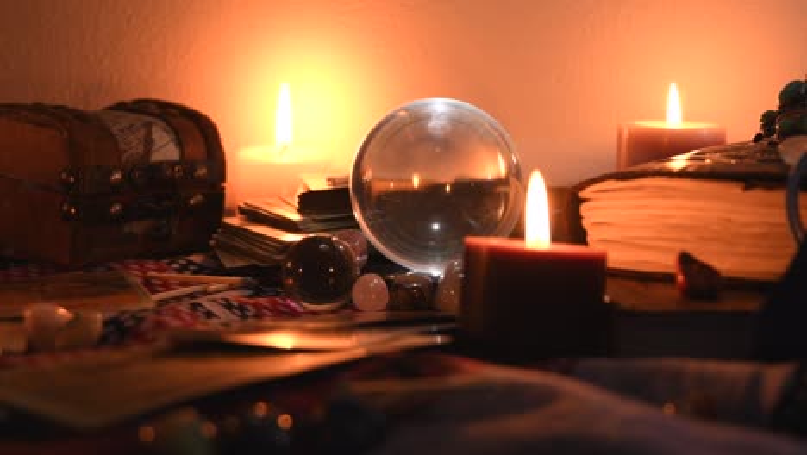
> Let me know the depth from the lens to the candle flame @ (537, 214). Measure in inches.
32.4 in
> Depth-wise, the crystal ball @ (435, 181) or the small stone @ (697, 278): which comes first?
The small stone
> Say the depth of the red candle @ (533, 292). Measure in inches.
31.8 in
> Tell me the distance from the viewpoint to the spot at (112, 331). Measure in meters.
0.873 m
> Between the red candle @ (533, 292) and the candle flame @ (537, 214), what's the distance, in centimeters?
4.0 cm
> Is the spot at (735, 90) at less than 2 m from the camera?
Yes
